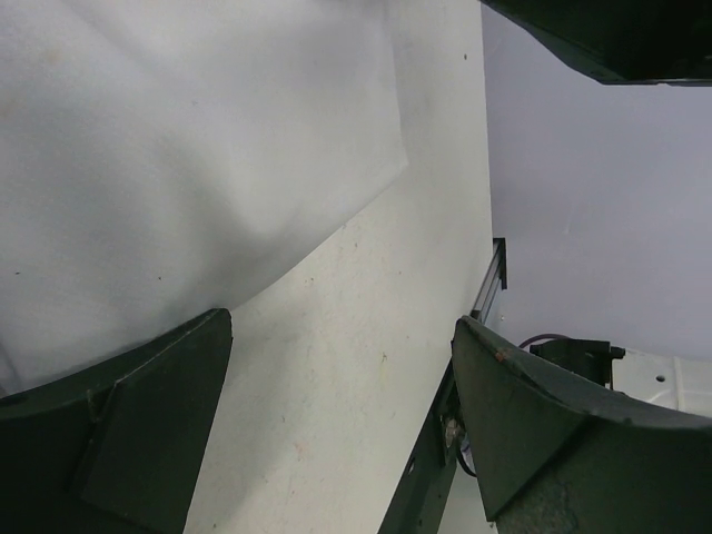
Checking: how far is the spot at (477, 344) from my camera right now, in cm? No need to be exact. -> Looks like 12cm.
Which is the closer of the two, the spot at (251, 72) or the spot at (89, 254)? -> That's the spot at (89, 254).
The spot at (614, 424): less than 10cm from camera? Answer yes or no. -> yes
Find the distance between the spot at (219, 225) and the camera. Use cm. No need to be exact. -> About 15cm from the camera.
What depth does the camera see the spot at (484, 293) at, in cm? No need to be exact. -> Depth: 61cm.
